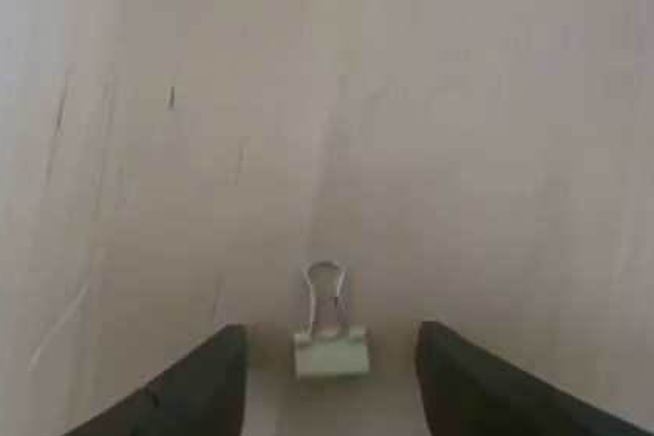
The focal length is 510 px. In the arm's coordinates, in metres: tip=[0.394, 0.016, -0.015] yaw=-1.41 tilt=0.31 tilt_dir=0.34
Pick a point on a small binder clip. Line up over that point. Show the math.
Small binder clip: pixel (330, 348)
Spot straight below the gripper: (333, 363)
Offset right in the image ≈ -0.001 m
Offset up in the image ≈ 0.004 m
Image right, in the arm's axes = (cos(yaw), sin(yaw)) = (cos(-1.41), sin(-1.41)) = (0.160, -0.987)
Image up, in the arm's axes = (-sin(yaw), cos(yaw)) = (0.987, 0.160)
Move = offset right · image right + offset up · image up = -0.001 · (0.160, -0.987) + 0.004 · (0.987, 0.160) = (0.004, 0.002) m
New position = tip + move = (0.394, 0.016) + (0.004, 0.002) = (0.398, 0.018) m
Length of the move = √(0.004² + 0.002²) = 0.004 m
Lined up already (within 0.02 m)? 0.004 < 0.02, so yes
